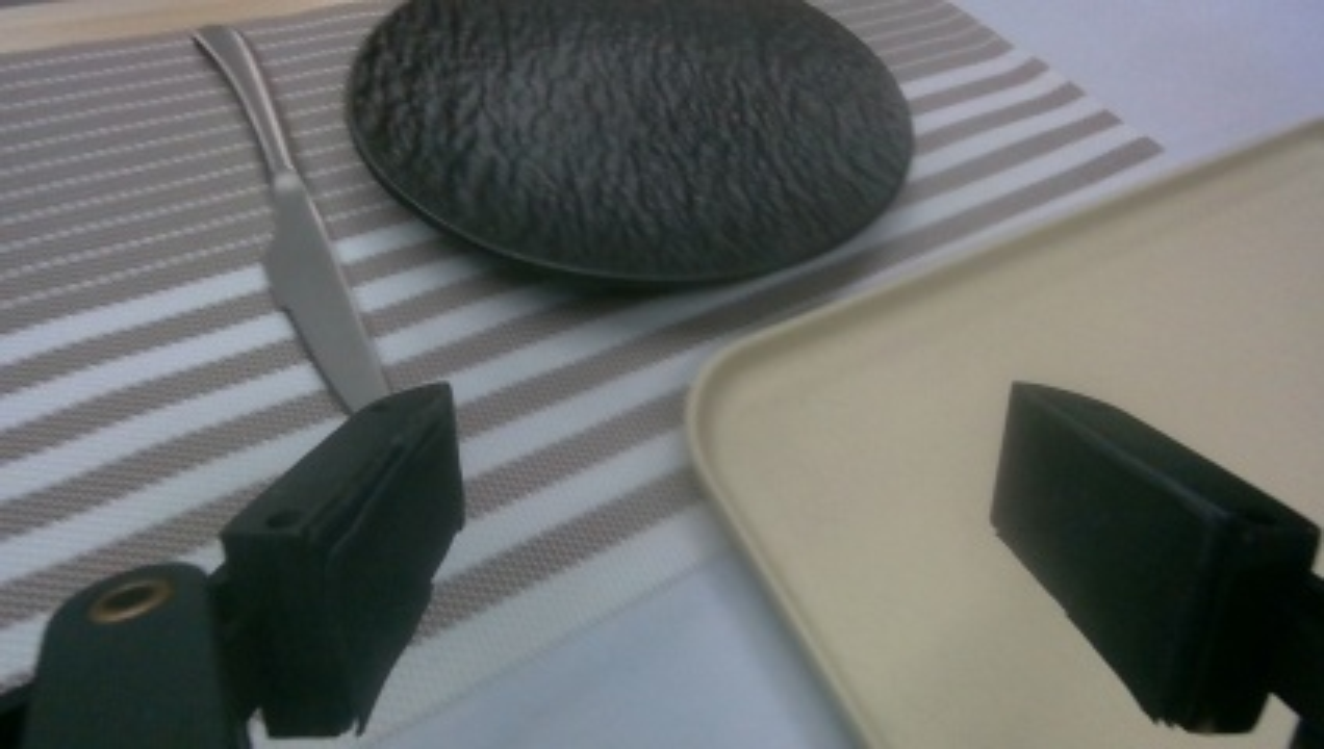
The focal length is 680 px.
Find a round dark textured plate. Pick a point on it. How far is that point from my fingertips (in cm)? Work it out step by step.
Where the fingertips would meet: pixel (720, 419), depth: about 11.4 cm
Round dark textured plate: pixel (644, 141), depth: about 25.4 cm
Ahead = object depth - fingertip depth = 25.4 - 11.4 = 14.0 cm
Right of the fingertips: about -1.6 cm
Down from the fingertips: about -9.5 cm
Distance = sqrt(ahead^2 + right^2 + down^2) = sqrt(14.0^2 + (-1.6)^2 + (-9.5)^2) = 17.0 cm
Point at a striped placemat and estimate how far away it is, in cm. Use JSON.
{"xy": [167, 401], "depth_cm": 18.2}
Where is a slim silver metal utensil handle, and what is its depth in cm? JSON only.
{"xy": [310, 288], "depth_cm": 20.7}
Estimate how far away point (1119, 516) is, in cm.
7.5
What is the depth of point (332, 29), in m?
0.292
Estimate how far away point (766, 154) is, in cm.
25.4
